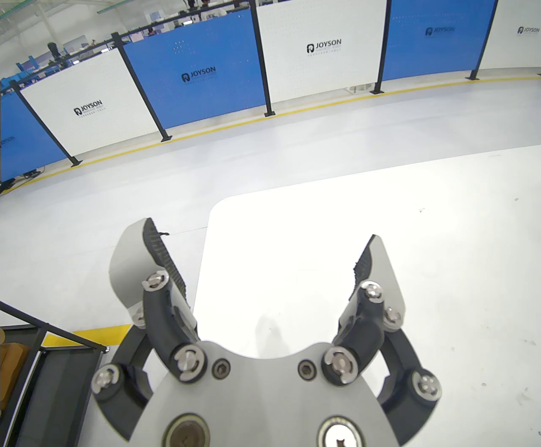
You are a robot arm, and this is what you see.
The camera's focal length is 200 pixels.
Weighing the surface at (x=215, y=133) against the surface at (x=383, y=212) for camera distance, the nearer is the surface at (x=383, y=212).
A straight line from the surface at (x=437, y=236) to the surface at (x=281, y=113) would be 2.76 meters long.
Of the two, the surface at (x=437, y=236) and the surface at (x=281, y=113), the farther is the surface at (x=281, y=113).
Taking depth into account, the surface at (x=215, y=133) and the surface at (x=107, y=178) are 1.39 meters apart.
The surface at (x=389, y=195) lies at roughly 0.37 meters from the camera.
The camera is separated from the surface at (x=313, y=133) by 2.09 meters.
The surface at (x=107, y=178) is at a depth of 2.27 meters.
